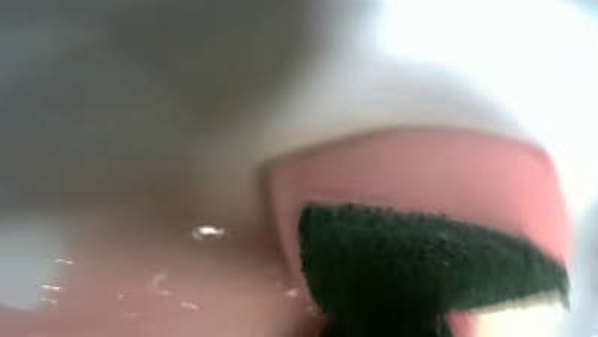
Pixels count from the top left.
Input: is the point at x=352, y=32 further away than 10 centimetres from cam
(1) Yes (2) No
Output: 2
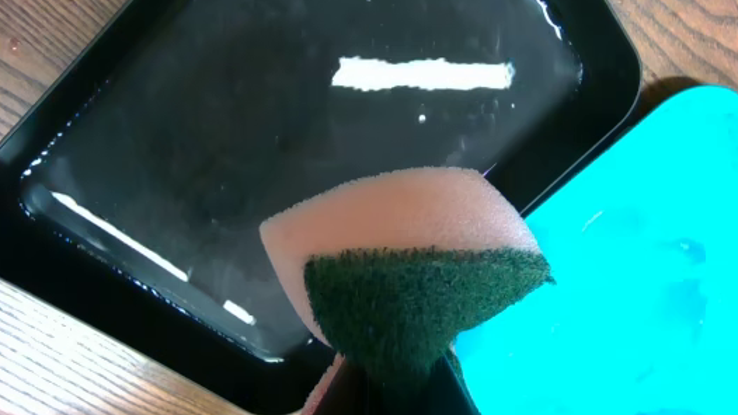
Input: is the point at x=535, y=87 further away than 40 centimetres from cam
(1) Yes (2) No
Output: 2
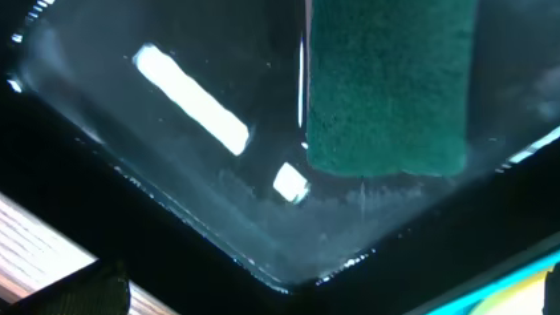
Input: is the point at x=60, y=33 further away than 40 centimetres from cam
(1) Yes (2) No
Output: 2
